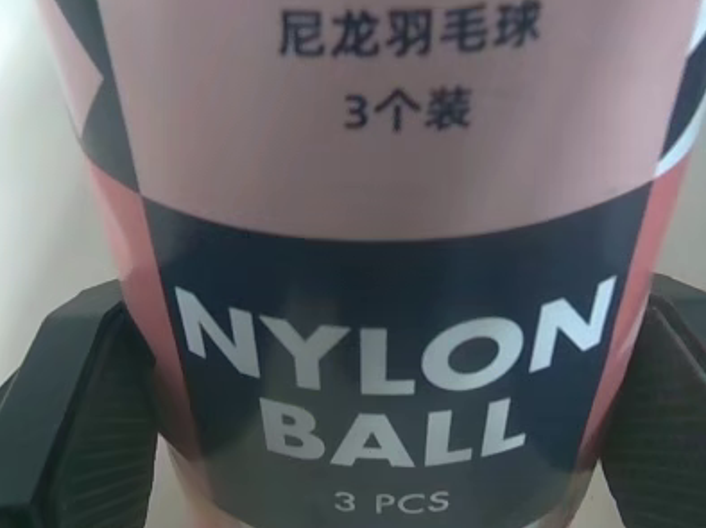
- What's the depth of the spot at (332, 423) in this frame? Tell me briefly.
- Roughly 2.4 inches from the viewpoint.
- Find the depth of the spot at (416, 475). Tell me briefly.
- The spot at (416, 475) sits about 2.5 inches away.
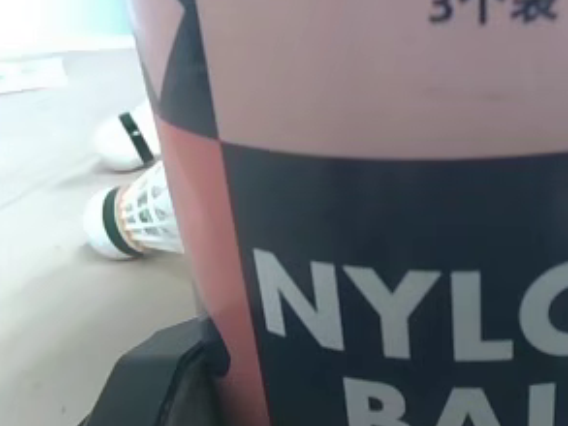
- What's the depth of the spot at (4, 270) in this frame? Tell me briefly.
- Roughly 12.1 inches from the viewpoint.
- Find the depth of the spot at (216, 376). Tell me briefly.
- The spot at (216, 376) sits about 3.0 inches away.
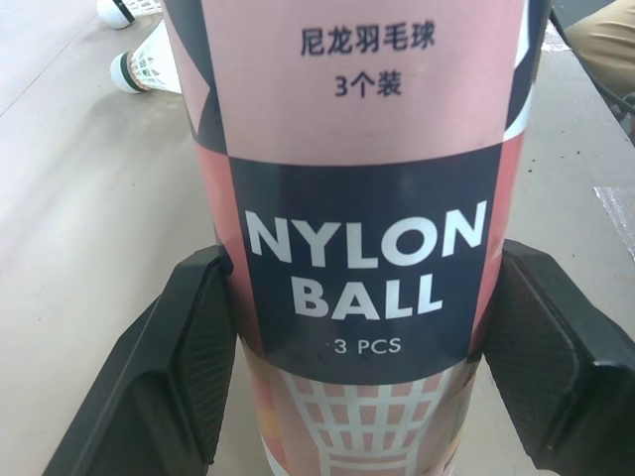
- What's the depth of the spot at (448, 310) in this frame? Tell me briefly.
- Roughly 2.6 inches from the viewpoint.
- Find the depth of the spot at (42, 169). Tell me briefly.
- The spot at (42, 169) sits about 9.5 inches away.
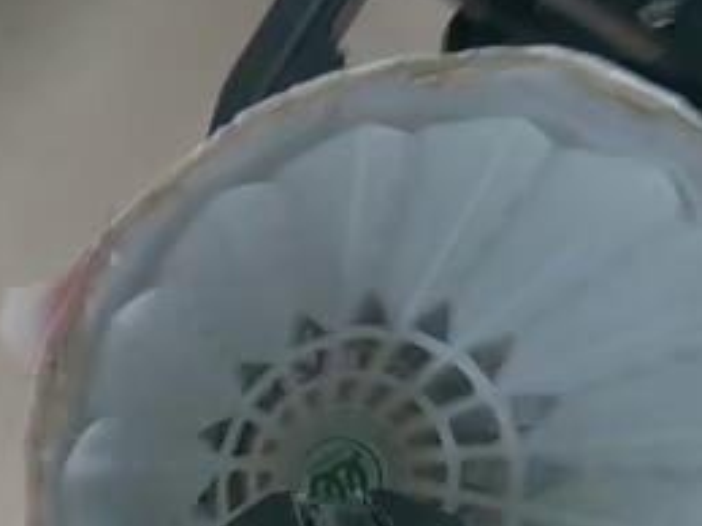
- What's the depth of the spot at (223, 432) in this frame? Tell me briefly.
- Roughly 4.5 inches from the viewpoint.
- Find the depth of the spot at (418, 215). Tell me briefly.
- The spot at (418, 215) sits about 4.4 inches away.
